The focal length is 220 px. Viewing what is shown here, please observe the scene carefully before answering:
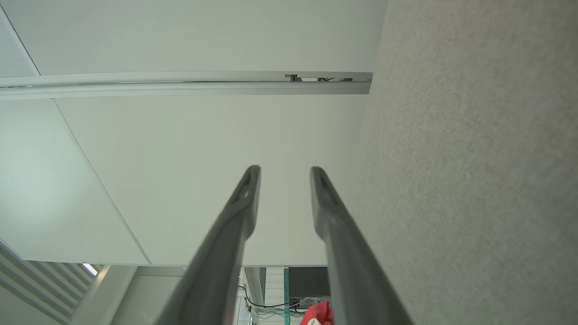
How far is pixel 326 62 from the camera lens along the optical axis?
2.053ft

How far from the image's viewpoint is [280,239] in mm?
1083

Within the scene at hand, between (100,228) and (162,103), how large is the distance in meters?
0.822

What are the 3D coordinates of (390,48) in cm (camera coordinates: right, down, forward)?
(13.4, -14.3, 28.0)

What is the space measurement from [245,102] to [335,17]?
1.128 feet

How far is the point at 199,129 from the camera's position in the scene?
75.5 centimetres

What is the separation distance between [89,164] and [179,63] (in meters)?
0.593

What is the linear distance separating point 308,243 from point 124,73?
39.81 inches

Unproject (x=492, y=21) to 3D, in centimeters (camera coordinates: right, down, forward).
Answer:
(13.3, -8.9, 13.4)

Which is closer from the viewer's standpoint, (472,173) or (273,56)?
(472,173)

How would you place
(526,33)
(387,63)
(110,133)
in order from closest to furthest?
(526,33) < (387,63) < (110,133)

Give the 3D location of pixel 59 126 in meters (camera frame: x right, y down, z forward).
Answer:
(-0.822, -0.119, 0.759)

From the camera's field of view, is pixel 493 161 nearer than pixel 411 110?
Yes

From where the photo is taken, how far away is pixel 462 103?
0.528ft

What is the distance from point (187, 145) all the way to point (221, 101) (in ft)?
0.738

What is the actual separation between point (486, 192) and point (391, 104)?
6.31 inches

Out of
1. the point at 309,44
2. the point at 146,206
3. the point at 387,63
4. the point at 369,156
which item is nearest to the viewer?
the point at 387,63

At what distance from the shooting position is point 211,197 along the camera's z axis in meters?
0.931

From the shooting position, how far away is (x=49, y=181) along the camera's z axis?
2.959ft

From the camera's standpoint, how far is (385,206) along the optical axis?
11.22 inches

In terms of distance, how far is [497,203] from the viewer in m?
0.134

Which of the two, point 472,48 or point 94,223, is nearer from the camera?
point 472,48

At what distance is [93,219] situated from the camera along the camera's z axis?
3.362 feet
